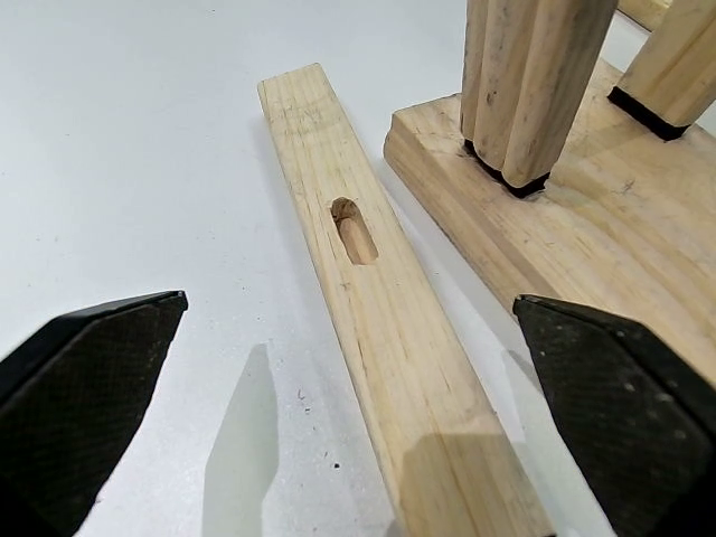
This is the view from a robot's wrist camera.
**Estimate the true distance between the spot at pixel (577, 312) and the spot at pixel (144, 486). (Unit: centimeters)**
I'd say 12.8 centimeters.

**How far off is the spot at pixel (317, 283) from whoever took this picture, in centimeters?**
Roughly 14.1 centimeters from the viewpoint.

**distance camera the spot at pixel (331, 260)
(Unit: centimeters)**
12.0 centimeters.

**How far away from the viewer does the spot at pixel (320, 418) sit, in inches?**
4.5 inches.

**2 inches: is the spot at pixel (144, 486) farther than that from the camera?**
Yes

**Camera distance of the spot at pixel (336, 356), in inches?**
Roughly 4.9 inches.

